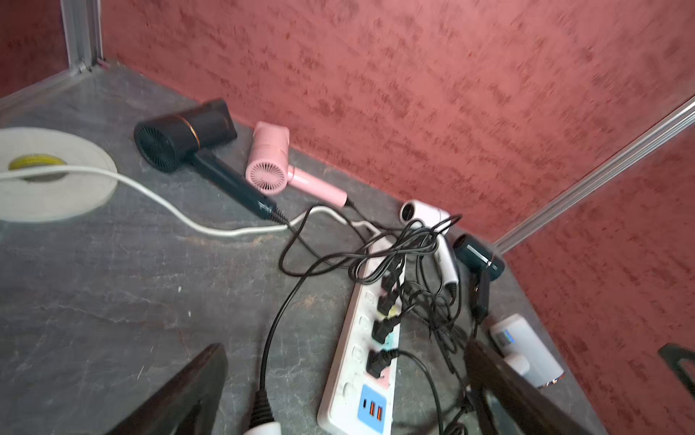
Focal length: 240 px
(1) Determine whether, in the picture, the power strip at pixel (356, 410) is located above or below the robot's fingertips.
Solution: Below.
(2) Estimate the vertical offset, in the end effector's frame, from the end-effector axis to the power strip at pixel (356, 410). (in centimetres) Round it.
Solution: down by 20
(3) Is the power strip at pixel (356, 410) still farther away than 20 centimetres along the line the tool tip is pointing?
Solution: No.
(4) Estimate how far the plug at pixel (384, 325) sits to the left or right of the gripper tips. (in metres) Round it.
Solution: right by 0.05
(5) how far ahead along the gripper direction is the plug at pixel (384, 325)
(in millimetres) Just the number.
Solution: 165
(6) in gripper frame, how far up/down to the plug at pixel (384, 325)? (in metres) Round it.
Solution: down by 0.18
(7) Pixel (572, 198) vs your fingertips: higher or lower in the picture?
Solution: Higher.
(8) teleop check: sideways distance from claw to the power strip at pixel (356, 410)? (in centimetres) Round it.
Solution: right by 1
